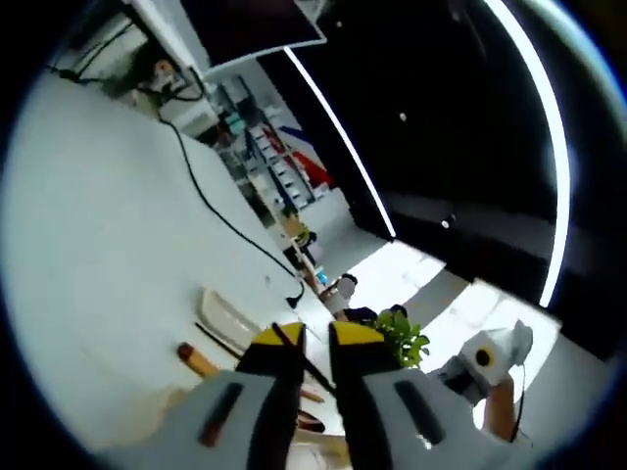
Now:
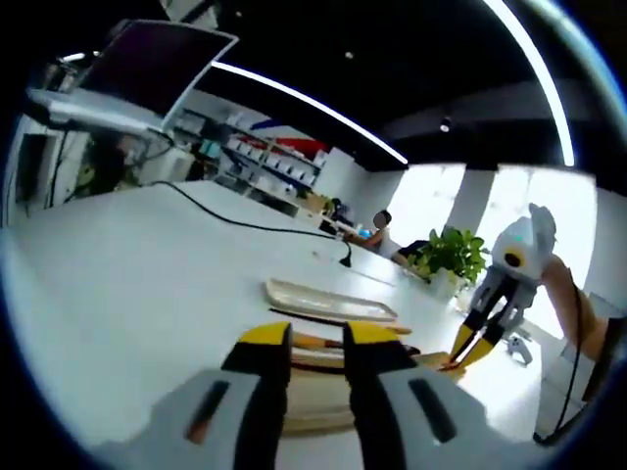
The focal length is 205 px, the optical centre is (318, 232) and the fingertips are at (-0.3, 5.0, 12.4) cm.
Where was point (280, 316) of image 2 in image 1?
[202, 335]
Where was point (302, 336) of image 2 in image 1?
[207, 364]
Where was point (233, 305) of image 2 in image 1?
[164, 305]
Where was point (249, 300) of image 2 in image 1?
[183, 306]
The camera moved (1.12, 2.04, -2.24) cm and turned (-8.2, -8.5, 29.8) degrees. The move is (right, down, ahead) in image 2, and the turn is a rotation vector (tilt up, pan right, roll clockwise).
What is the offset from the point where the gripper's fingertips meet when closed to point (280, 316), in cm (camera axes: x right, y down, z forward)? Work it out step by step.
In image 1: (202, 335)
Lens distortion: too large to triangulate
Depth by eye ≈ 18.8 cm
Right of the camera ≈ -3.8 cm
Down from the camera ≈ 8.4 cm
From the fingertips = (right, down, depth) - fingertips = (-3.8, 8.4, 18.8) - (-0.3, 5.0, 12.4) = (-3.5, 3.4, 6.4) cm
Between the fingers? no
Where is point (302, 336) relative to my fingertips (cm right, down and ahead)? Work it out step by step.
In image 1: (207, 364)
Lens distortion: too large to triangulate
Depth by eye ≈ 16.2 cm
Right of the camera ≈ -1.4 cm
Down from the camera ≈ 9.1 cm
From the fingertips = (right, down, depth) - fingertips = (-1.4, 9.1, 16.2) - (-0.3, 5.0, 12.4) = (-1.1, 4.1, 3.8) cm
Between the fingers? no
